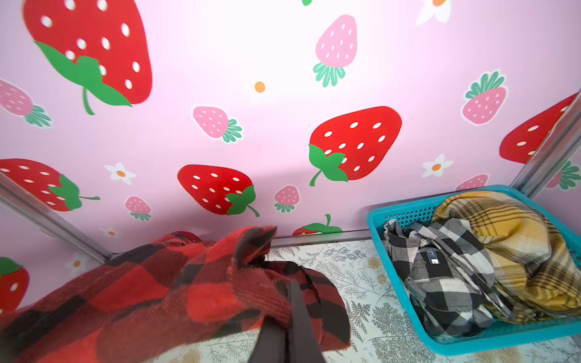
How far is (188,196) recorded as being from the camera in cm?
52.9

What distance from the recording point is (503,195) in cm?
44.1

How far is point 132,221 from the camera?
0.595m

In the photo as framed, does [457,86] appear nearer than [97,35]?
No

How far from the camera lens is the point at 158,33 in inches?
12.29

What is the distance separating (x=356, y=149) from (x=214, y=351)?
51.5 cm

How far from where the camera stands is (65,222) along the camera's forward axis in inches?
23.52

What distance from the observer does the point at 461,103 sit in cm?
36.9

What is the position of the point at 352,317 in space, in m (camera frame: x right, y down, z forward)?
(0.143, 0.289, 0.446)

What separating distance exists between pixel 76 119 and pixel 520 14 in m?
0.771

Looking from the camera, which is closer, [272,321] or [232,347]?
[272,321]

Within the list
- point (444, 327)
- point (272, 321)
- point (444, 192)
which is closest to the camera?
point (272, 321)

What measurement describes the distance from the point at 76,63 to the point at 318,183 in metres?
0.497

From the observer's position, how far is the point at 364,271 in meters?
0.507

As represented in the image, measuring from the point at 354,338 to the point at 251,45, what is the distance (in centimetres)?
55.0

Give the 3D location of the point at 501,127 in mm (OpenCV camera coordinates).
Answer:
(420, -91, 398)

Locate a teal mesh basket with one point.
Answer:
[377, 220]

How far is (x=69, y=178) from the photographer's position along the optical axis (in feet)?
1.636
